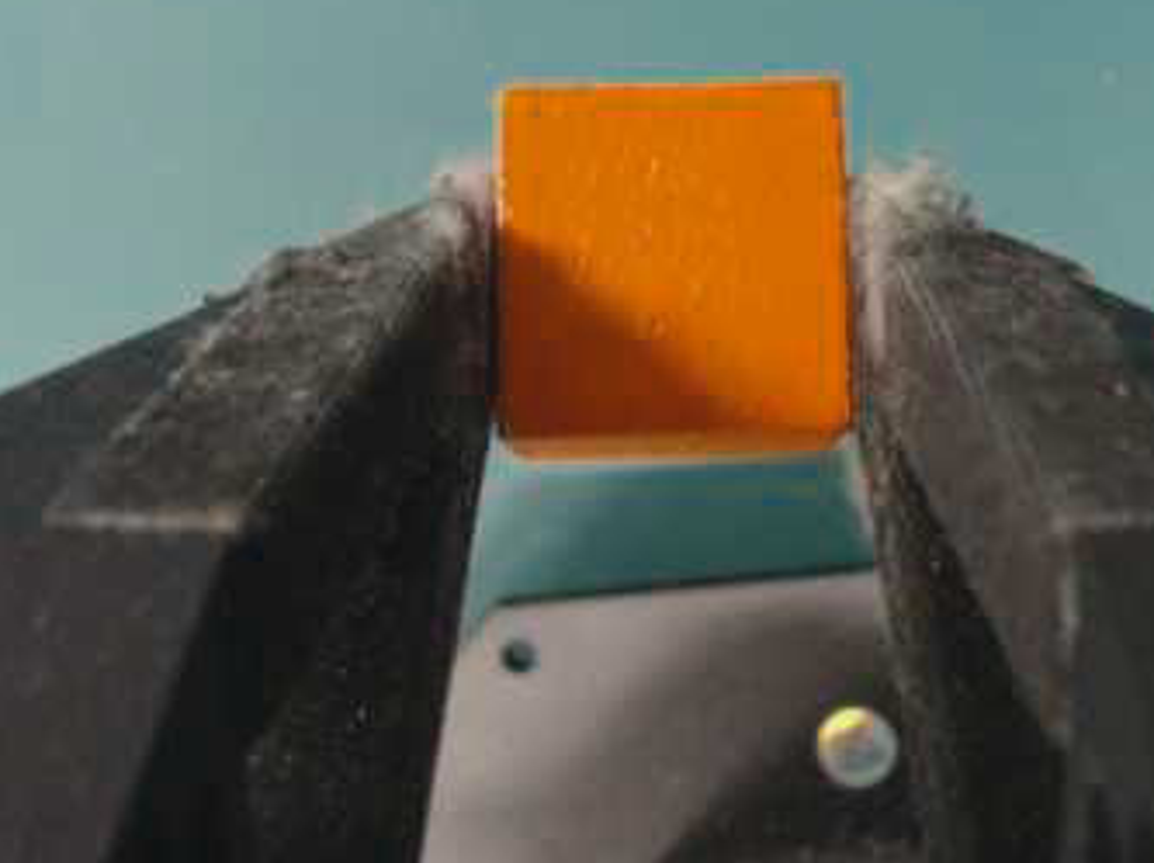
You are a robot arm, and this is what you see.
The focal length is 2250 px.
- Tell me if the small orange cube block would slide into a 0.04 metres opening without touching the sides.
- Yes.
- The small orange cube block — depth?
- 0.140 metres.
